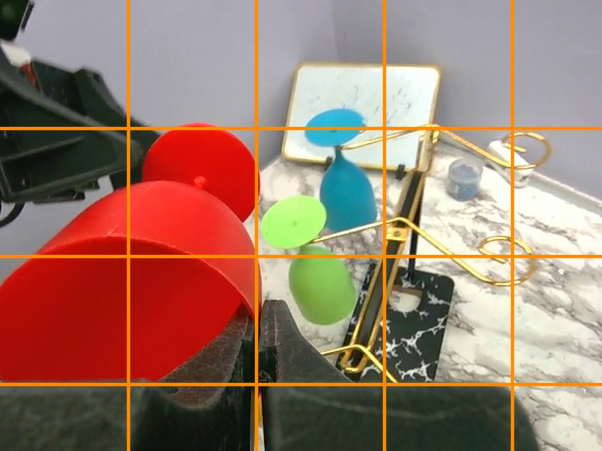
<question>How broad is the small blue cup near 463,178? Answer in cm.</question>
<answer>About 5.6 centimeters</answer>
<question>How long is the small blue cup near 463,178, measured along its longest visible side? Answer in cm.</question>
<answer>About 8.1 centimeters</answer>
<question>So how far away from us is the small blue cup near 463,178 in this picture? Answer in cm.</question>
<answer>About 77.0 centimeters</answer>
